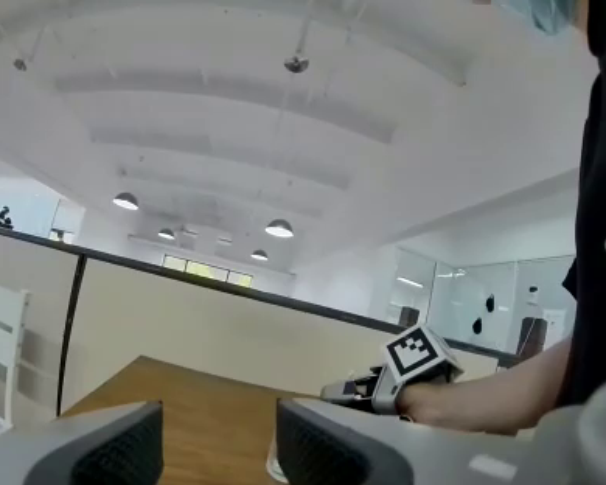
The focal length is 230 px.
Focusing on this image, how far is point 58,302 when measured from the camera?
0.476 m

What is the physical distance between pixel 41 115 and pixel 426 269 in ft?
24.233

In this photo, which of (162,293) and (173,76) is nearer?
(162,293)

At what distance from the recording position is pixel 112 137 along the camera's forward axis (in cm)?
362.7

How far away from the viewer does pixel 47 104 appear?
2.241 m

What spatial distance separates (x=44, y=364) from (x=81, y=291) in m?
0.331

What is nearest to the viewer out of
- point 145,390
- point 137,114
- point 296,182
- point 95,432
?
point 95,432

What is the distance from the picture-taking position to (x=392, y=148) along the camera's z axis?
400.9 centimetres

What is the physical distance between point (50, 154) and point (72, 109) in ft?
3.065

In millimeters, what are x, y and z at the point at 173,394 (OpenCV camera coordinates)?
(-274, 337, 394)

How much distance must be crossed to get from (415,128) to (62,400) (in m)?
4.545

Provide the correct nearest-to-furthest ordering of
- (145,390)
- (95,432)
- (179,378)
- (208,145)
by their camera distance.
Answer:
(95,432), (145,390), (179,378), (208,145)

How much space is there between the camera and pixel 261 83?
301.8cm

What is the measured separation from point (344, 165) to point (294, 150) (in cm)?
93.7

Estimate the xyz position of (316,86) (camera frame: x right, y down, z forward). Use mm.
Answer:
(273, -2090, 3058)

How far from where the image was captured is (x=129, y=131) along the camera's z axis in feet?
11.667

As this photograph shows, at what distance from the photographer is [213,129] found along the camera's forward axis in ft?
12.324

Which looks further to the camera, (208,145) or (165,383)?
(208,145)

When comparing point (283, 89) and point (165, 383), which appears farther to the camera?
point (283, 89)

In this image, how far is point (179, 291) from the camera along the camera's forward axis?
2.036 feet

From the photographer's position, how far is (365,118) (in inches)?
138.45

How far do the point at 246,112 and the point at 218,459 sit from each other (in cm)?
401.5

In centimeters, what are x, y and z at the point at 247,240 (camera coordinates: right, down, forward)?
(-155.2, -9.3, 664.5)
